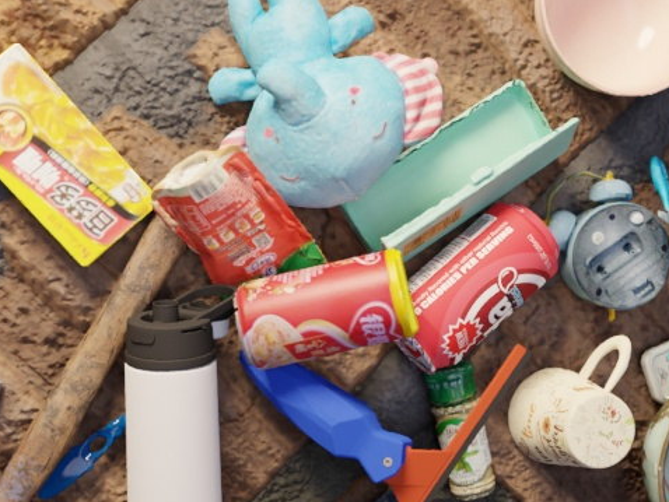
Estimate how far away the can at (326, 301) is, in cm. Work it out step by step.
Edge pixels: (237, 329), (408, 291)
Actual span: about 12.9 cm
Span in pixels = sqrt((408 - 237)^2 + (329 - 291)^2) = 175 px
Focal length: about 1280 px
Distance = focal length * actual span / span in pixels = 1280 * 12.9 / 175 = 94.4 cm
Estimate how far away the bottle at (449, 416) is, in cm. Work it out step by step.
Edge pixels: (449, 367), (476, 499)
Actual span: about 10.9 cm
Span in pixels = sqrt((476 - 449)^2 + (499 - 367)^2) = 135 px
Distance = focal length * actual span / span in pixels = 1280 * 10.9 / 135 = 103.3 cm
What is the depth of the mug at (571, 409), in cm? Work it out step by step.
Edge pixels: (608, 337), (607, 468)
Actual span: about 10.6 cm
Span in pixels = sqrt((608 - 607)^2 + (468 - 337)^2) = 131 px
Distance = focal length * actual span / span in pixels = 1280 * 10.6 / 131 = 103.6 cm
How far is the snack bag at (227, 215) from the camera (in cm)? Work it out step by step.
Edge pixels: (185, 158), (277, 273)
Actual span: about 11.0 cm
Span in pixels = sqrt((277 - 185)^2 + (273 - 158)^2) = 147 px
Distance = focal length * actual span / span in pixels = 1280 * 11.0 / 147 = 95.8 cm
